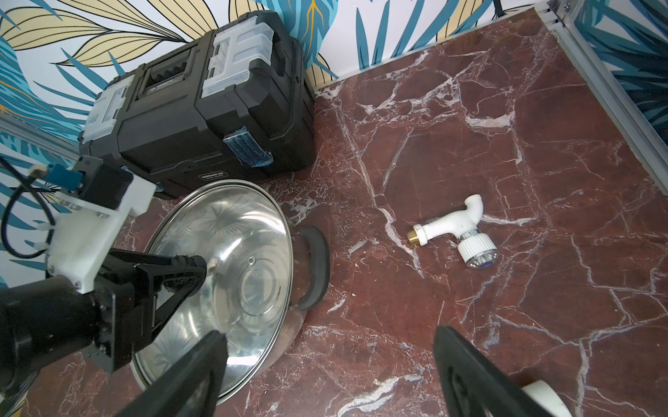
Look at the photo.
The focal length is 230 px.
how much distance between gripper fingers and the black-and-grey toolbox at <201, 108>
The distance from the fingertips to the black-and-grey toolbox at <201, 108> is 13.7 inches.

